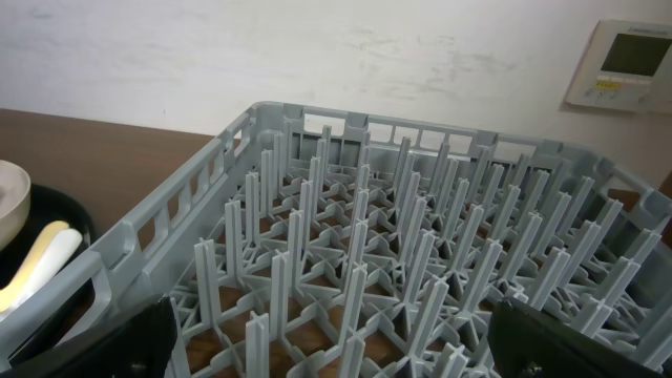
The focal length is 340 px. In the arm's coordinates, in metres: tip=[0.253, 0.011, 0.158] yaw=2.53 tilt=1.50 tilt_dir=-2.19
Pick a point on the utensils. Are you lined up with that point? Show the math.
Utensils: at (32, 267)
Where the gripper would land if lowered straight down: below the picture
Offset right in the picture ≈ -0.251 m
Offset up in the picture ≈ 0.160 m
Picture right, in the arm's axes = (cos(yaw), sin(yaw)) = (cos(2.53), sin(2.53)) = (-0.819, 0.574)
Picture up, in the arm's axes = (-sin(yaw), cos(yaw)) = (-0.574, -0.819)
Move = offset right × picture right + offset up × picture up = -0.251 × (-0.819, 0.574) + 0.160 × (-0.574, -0.819) = (0.114, -0.275) m
Target = tip + move = (0.253, 0.011) + (0.114, -0.275) = (0.367, -0.264) m
Distance to move = √(0.114² + (-0.275)²) = 0.298 m
Lined up (within 0.02 m)? 0.298 ≥ 0.02, so no
